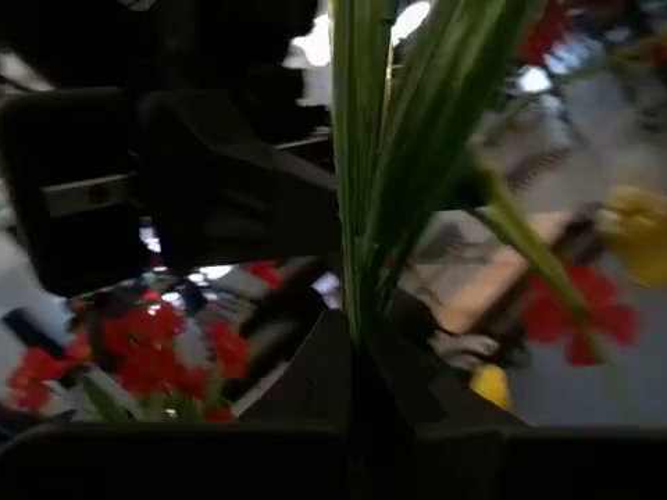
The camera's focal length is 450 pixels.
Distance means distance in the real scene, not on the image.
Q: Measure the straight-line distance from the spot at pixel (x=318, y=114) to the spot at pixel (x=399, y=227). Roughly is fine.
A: Looks like 12 cm.
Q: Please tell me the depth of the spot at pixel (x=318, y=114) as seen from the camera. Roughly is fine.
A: Approximately 20 cm.
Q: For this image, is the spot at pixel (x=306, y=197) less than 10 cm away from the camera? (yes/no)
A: No
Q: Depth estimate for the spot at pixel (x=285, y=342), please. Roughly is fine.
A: Maybe 86 cm.
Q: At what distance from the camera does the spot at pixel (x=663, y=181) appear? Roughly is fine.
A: About 240 cm from the camera.
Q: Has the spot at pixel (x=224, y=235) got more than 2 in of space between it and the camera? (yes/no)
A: Yes
